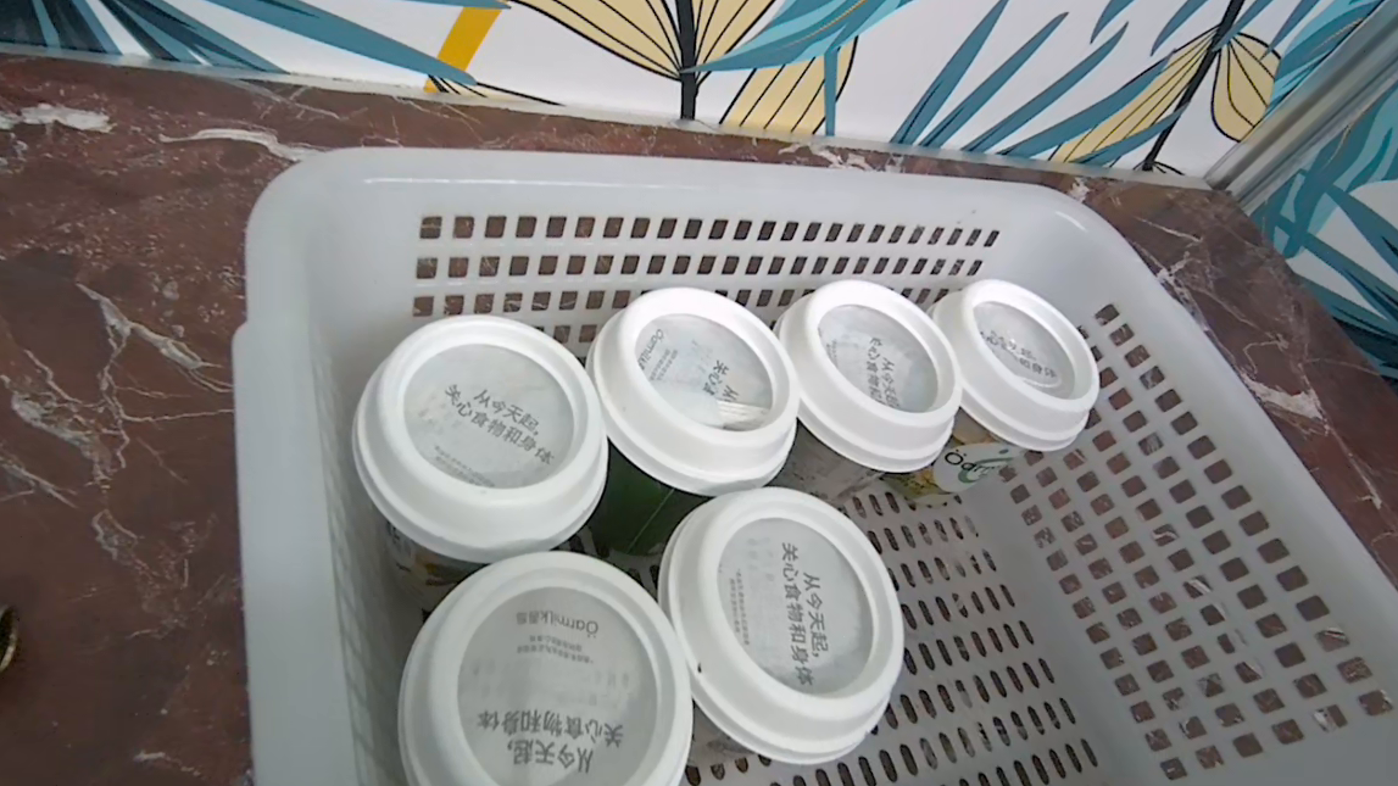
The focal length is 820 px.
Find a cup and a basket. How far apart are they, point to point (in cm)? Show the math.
Cup: at (549, 673), depth ≈ 20.4 cm
Basket: at (1182, 703), depth ≈ 31.7 cm
Difference in the image plane ≈ 24.3 cm
Depth difference = 31.7 − 20.4 = 11.3 cm
Distance = √(difference in the image plane² + depth difference²) = √(24.3² + 11.3²) = 26.8 cm
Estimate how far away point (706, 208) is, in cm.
29.2
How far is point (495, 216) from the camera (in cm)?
26.4
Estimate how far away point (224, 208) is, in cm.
35.1
